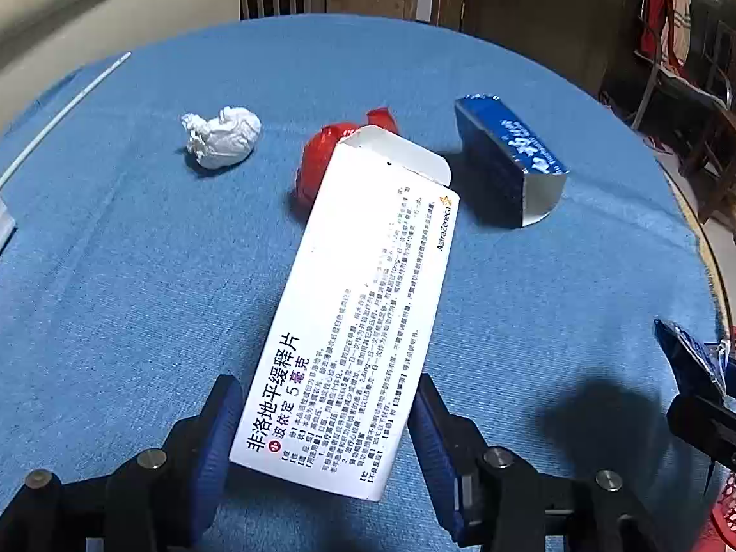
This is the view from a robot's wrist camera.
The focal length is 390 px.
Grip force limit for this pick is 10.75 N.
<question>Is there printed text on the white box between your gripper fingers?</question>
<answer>Yes, the white box has printed text on it.</answer>
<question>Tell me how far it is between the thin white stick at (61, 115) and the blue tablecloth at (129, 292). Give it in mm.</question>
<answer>359 mm.</answer>
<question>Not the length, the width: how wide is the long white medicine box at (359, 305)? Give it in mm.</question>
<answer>45 mm.</answer>
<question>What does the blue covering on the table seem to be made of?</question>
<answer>It seems to be made of woven fabric.</answer>
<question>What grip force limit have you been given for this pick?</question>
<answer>The grip force limit for this pick is 10.75 N.</answer>
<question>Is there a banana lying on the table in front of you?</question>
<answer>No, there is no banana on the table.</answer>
